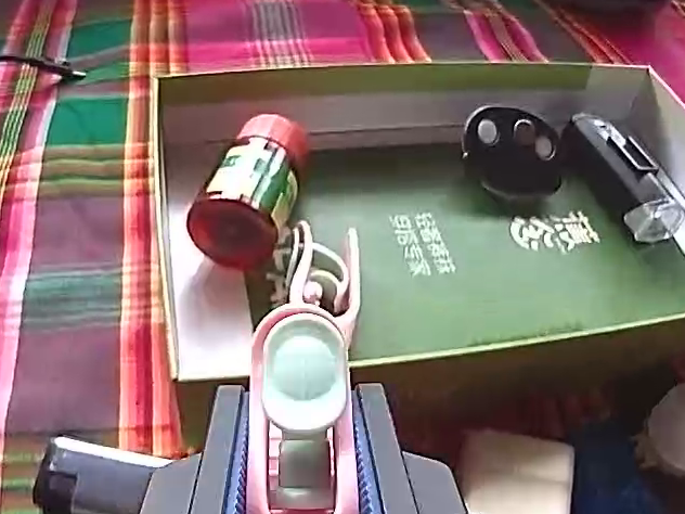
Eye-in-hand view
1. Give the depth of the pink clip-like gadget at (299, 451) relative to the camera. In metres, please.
Its depth is about 0.11 m.
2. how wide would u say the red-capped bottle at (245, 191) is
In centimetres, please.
It's about 3 cm across.
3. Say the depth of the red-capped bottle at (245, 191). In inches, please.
Depth: 9 in.
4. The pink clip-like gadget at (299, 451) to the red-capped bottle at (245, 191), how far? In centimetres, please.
Somewhere around 12 cm.
